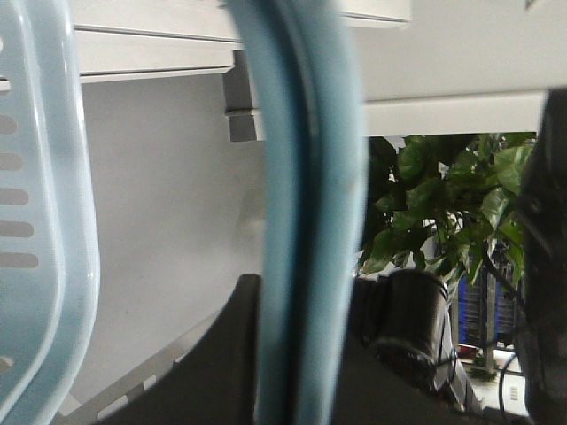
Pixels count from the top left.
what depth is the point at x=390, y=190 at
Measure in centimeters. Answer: 144.9 cm
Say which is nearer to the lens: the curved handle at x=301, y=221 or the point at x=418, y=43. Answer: the curved handle at x=301, y=221
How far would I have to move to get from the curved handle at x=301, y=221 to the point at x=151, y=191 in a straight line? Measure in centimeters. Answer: 115.5 cm
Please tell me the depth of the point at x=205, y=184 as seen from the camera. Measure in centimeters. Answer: 136.8 cm
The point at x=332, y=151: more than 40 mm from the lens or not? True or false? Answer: true
